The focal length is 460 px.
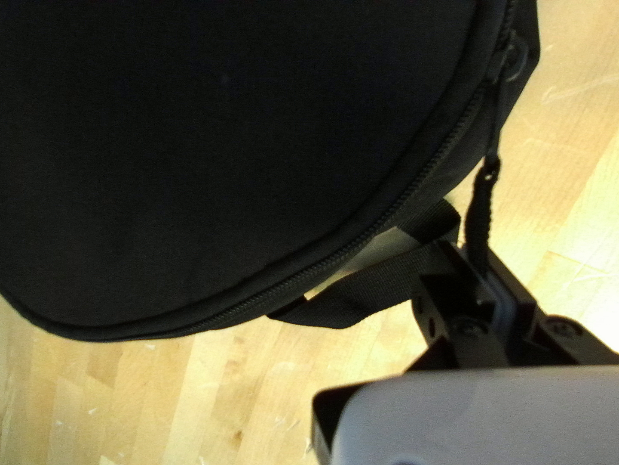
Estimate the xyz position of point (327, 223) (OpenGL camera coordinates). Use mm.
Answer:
(6, 3, -153)

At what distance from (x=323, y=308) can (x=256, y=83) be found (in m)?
0.14

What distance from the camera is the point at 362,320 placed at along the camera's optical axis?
0.26 m

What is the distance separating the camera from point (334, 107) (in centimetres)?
14.7

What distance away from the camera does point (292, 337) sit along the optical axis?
28.8 cm

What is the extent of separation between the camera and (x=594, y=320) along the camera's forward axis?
234mm

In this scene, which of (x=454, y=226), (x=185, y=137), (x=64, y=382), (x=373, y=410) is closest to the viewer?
(x=373, y=410)

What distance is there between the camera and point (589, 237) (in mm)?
225

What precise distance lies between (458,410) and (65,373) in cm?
37.8

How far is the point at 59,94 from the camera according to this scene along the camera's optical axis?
0.597 feet

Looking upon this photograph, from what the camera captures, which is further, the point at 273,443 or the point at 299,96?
the point at 273,443

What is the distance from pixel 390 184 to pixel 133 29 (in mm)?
110

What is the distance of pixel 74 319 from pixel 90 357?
172mm

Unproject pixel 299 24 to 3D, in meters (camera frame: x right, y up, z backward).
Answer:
(-0.003, 0.066, -0.146)

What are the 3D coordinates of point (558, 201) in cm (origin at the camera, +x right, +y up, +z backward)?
(11.8, 1.5, -22.5)

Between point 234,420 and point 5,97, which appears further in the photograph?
point 234,420

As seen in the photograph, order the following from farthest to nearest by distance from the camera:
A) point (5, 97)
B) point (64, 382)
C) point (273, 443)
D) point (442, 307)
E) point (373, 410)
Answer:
point (64, 382) → point (273, 443) → point (5, 97) → point (442, 307) → point (373, 410)

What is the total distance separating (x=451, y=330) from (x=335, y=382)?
0.19 m

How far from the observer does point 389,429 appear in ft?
0.24

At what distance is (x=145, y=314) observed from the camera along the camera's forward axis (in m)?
0.19

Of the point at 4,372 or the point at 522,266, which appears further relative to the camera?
the point at 4,372

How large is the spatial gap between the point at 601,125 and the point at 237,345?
23.4 cm

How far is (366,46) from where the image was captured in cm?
14.1
